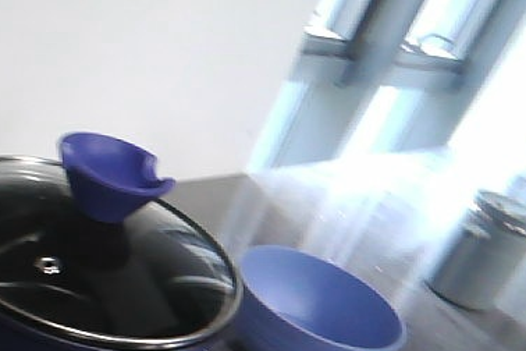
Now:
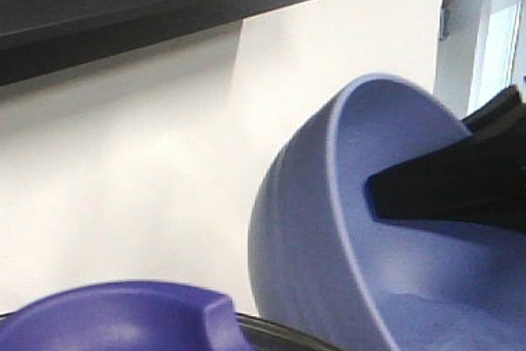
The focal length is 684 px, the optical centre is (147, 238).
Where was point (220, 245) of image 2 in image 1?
[34, 103]
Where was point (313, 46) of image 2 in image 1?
out of view
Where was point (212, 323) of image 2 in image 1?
moved
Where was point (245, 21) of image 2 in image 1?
out of view
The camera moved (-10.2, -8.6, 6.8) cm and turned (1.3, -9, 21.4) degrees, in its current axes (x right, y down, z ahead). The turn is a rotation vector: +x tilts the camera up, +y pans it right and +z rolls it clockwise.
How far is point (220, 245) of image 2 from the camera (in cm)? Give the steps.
In image 1: (34, 103)
Lens distortion: small
Without the rotation = (34, 103) rotated by (-1.3, 9, -21.4) degrees = (103, 151)
Disparity in x = 103 - 220 = -117 px
Pixels from centre = 103 - 147 = -44 px
Depth = (focal length · move right - pixels from centre · move ahead) / disparity = (684 · (-10.2) - (-44) · 6.8) / (-117) = (-6976.8 - (-299.2)) / (-117) = -6677.6 / (-117) = 57.1 cm
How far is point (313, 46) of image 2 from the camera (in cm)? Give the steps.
In image 1: out of view, so can't triangulate
Estimated depth ≈ 59.9 cm
